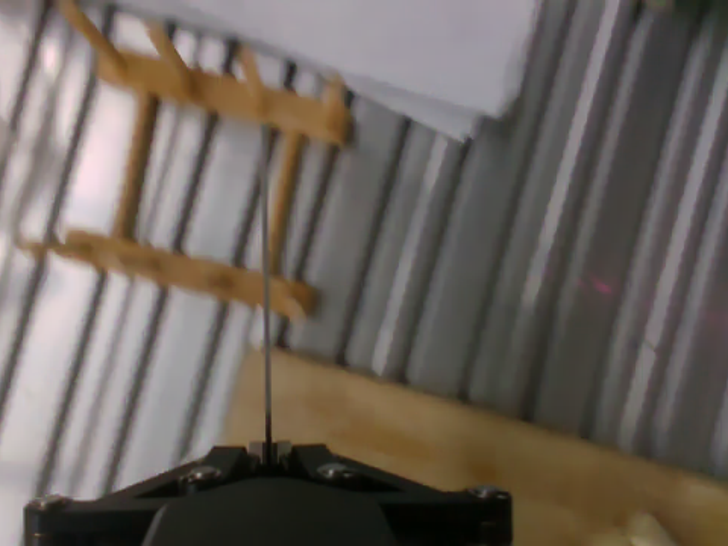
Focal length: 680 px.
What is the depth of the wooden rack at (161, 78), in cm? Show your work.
Real size: about 13.1 cm
Edges: (155, 282), (206, 73)
Size in the image = sqrt((206 - 155)^2 + (282 - 73)^2) = 215 px
Distance from the camera = focal length * real size / size in the image = 680 * 13.1 / 215 = 41.4 cm
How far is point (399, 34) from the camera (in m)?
0.419
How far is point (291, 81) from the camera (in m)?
0.430
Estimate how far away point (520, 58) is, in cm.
41.9
